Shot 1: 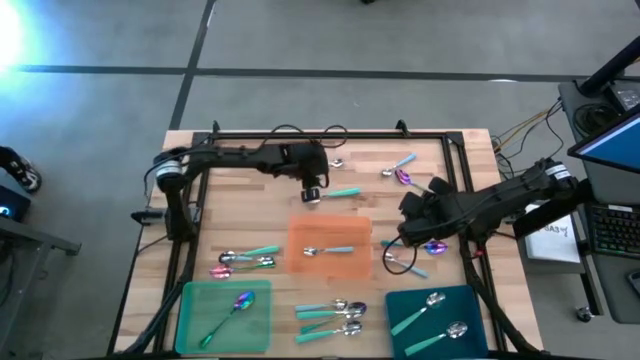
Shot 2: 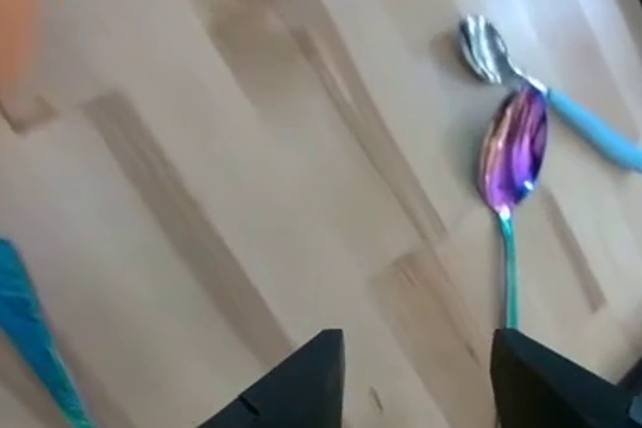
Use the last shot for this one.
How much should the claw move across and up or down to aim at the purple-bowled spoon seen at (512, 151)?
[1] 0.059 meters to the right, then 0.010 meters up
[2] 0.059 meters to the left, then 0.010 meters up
[1] 0.059 meters to the right, then 0.010 meters up
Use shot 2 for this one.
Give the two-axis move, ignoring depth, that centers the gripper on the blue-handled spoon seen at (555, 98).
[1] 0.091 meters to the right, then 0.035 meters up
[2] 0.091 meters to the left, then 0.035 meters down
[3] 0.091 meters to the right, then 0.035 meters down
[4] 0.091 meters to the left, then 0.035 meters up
[1] 0.091 meters to the right, then 0.035 meters up
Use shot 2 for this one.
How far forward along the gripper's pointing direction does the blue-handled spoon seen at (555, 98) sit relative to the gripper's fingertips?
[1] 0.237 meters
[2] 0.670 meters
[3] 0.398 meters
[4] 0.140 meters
[1] 0.237 meters
